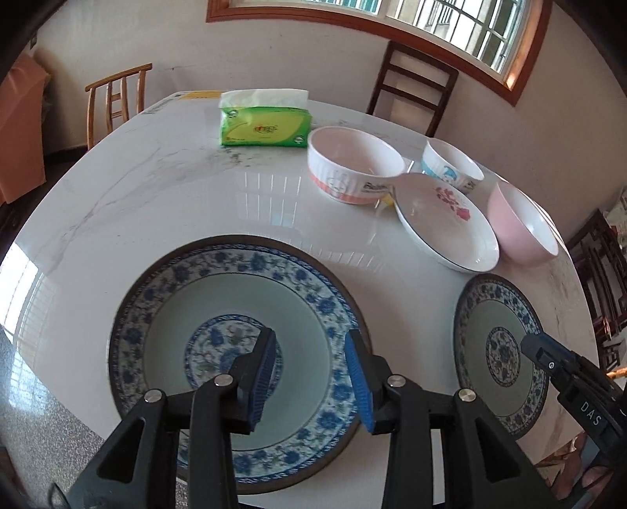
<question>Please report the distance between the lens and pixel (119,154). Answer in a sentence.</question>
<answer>The range from the camera to pixel (119,154) is 28.8 cm.</answer>
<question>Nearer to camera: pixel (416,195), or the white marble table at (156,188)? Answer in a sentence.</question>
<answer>Out of pixel (416,195) and the white marble table at (156,188), closest to the camera is the white marble table at (156,188).</answer>
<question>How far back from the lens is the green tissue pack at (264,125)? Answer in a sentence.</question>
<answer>Relative to the camera, the green tissue pack at (264,125) sits at a depth of 28.9 cm.</answer>
